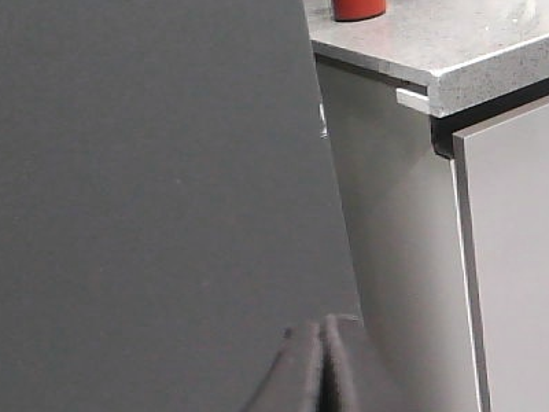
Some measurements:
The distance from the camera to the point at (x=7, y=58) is 381 millimetres.
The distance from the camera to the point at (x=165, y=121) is 437 millimetres.
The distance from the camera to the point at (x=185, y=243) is 466 millimetres.
